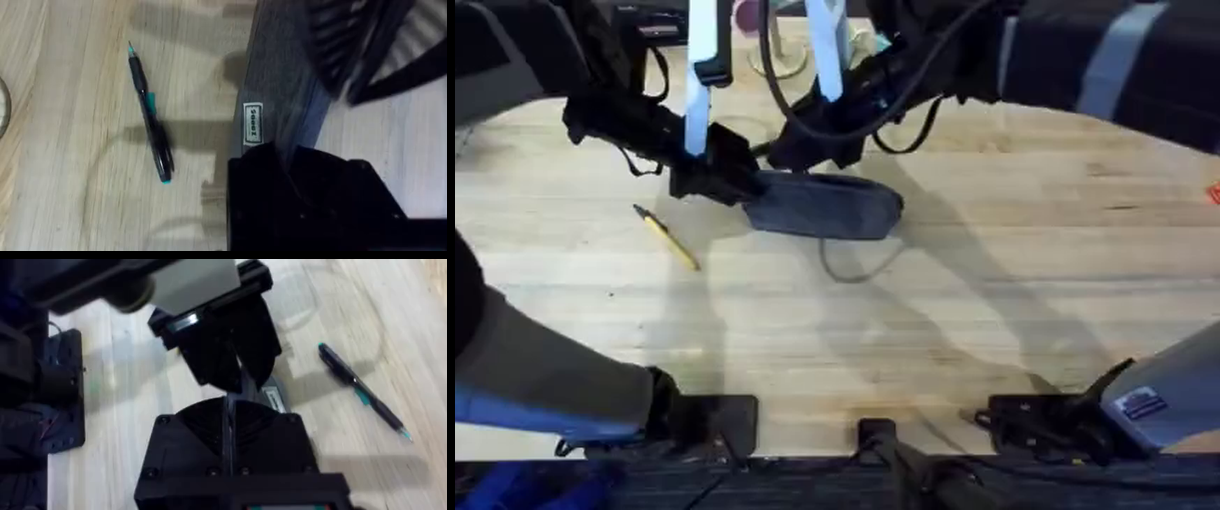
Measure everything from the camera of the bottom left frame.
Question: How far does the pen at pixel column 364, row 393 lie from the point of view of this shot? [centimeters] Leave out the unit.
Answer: 30.0

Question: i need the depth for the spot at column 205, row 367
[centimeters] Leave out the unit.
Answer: 23.6

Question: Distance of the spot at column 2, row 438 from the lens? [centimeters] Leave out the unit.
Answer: 150.7

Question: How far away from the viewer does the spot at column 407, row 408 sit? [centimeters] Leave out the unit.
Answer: 28.9

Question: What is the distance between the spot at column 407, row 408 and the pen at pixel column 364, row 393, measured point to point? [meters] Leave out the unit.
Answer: 0.048

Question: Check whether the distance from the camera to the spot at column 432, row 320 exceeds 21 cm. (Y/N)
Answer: Y

